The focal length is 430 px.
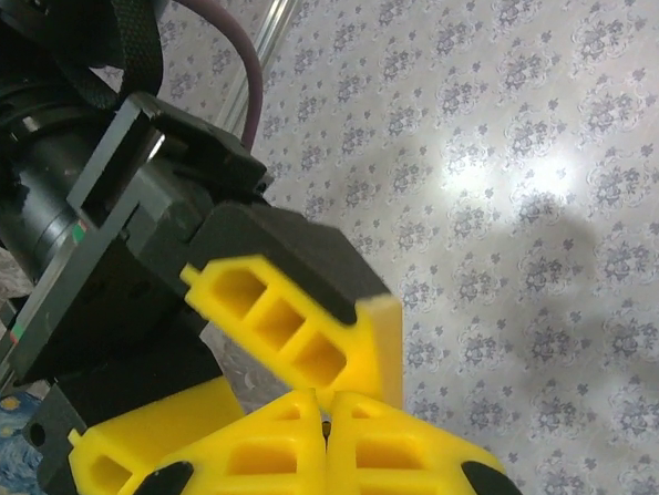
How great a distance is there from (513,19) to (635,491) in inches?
23.61

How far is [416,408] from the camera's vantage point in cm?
64.1

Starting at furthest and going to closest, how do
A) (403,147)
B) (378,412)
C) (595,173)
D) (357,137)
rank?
(357,137), (403,147), (595,173), (378,412)

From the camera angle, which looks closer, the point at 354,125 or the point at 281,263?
the point at 281,263

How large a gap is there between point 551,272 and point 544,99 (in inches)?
8.78

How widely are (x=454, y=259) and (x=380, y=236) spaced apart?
0.12m

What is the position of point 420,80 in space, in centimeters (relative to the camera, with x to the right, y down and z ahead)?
(13.6, -25.1, 65.0)

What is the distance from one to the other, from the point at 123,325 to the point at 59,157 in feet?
0.18

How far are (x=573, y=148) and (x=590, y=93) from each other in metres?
0.07

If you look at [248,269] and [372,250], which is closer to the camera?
[248,269]

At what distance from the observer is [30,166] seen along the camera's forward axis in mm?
128

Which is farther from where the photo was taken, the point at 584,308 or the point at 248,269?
the point at 584,308

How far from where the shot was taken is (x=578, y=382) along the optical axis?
0.53 meters

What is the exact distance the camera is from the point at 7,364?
12.0 cm

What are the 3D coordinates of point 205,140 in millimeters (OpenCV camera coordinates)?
(-34, -30, 119)

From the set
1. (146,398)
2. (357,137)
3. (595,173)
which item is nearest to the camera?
(146,398)

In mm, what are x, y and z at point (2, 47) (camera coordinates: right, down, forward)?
(-110, -68, 143)

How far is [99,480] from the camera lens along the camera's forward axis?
112mm

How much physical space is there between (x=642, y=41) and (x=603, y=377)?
39.4cm

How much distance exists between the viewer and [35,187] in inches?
4.88

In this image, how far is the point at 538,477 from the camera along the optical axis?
21.61 inches

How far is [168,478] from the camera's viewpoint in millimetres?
60

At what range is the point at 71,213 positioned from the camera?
120 millimetres
